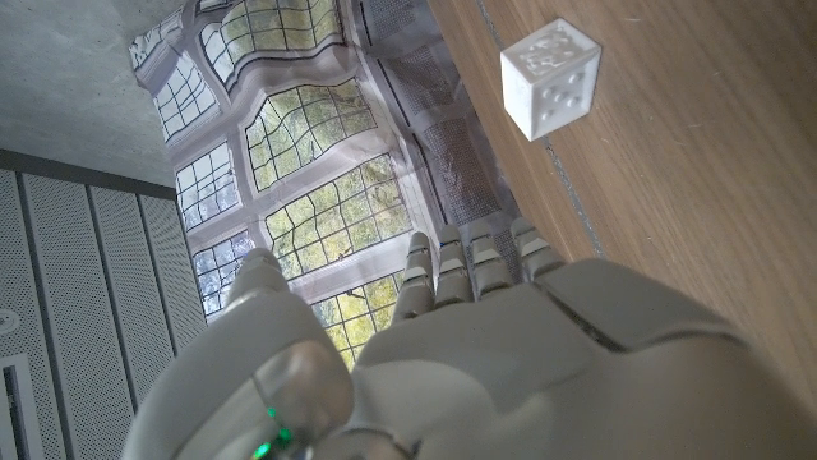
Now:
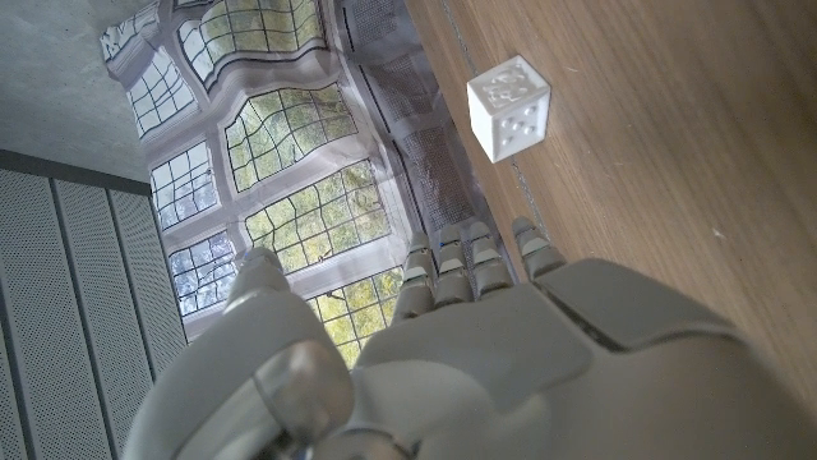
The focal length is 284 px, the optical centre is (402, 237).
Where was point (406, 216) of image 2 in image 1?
[428, 211]
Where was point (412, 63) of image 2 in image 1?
[432, 54]
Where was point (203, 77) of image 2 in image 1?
[224, 78]
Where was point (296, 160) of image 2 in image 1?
[315, 157]
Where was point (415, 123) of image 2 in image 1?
[436, 115]
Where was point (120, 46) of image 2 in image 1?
[147, 54]
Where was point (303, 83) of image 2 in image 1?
[321, 80]
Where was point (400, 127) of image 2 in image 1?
[420, 119]
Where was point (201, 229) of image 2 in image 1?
[223, 229]
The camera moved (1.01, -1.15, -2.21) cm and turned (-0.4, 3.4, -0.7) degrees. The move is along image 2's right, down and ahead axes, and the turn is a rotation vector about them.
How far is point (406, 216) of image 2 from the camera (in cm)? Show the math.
Same point in image 1: (428, 211)
Lens distortion: small
With the camera's turn undone = (428, 211) rotated by (0.4, -3.4, 0.7) degrees = (411, 209)
Disparity in y = 209 − 216 = -7 px, too small to triangulate
Depth by eye ≈ 60.7 cm
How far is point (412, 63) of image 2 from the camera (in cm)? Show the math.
Same point in image 1: (432, 54)
Lens distortion: small, but non-square pixels can throw off triangulation
Depth by eye ≈ 69.5 cm
